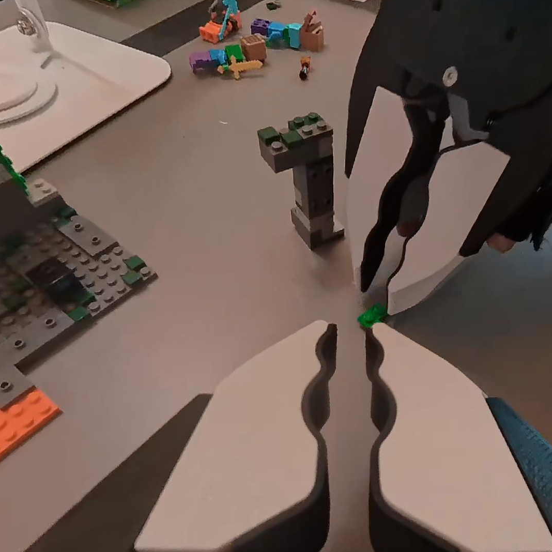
Looking at pixel <363, 245> and pixel <198, 190>, the one further back is pixel <198, 190>.
Pixel <421, 381> lies at roughly 9.1 cm from the camera.
The straight-line distance between pixel <109, 358> and pixel <421, 381> is 17.7 cm.
